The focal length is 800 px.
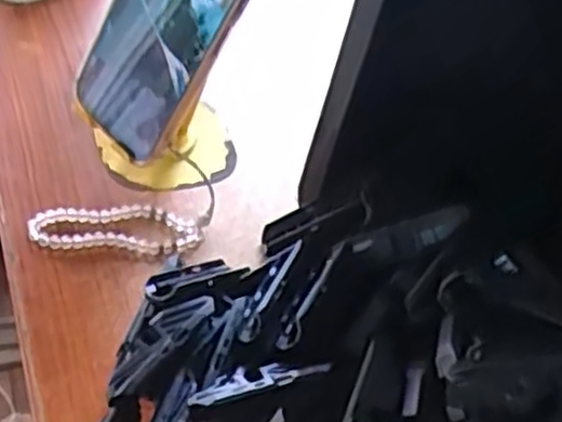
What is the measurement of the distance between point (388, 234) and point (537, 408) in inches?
4.99

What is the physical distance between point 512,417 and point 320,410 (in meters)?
0.081

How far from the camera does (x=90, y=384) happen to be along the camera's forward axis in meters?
0.410

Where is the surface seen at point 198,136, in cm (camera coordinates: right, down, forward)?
(-5.9, -5.0, 55.0)

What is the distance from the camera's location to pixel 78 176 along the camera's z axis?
1.665 ft

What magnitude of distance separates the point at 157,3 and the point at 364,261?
0.185 m

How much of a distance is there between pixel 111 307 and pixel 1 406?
57.7 centimetres

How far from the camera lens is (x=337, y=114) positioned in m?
0.456

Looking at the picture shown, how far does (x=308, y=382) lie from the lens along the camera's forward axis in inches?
15.23

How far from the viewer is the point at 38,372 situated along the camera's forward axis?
1.310ft

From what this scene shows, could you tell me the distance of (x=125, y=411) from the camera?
1.226 ft

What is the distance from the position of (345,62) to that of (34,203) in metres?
0.204

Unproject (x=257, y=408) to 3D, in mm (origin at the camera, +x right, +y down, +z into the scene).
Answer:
(-13, 91, 374)

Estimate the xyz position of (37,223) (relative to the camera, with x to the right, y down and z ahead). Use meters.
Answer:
(-0.146, 0.007, 0.462)

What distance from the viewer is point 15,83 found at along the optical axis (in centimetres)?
56.8

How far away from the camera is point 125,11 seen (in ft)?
1.556

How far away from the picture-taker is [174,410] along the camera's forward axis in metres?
0.385
